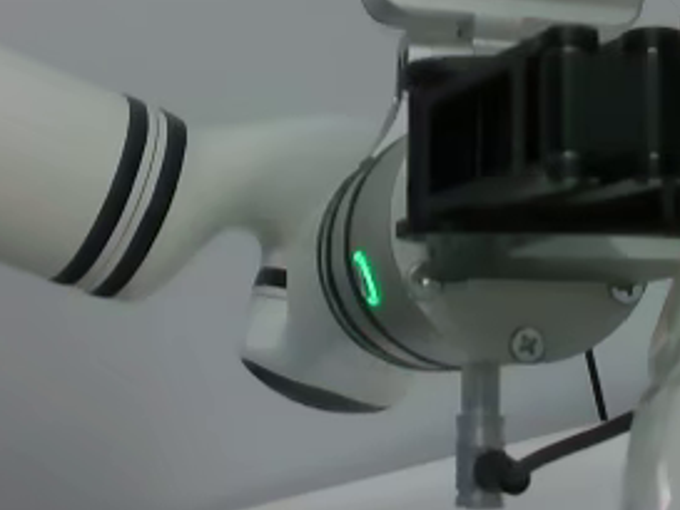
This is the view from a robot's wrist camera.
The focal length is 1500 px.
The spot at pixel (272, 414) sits 76.9 cm from the camera.
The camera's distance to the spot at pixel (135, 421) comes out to 76.5 cm.
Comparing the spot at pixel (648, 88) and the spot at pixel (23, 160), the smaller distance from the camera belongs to the spot at pixel (648, 88).
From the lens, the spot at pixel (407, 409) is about 77.3 cm away.
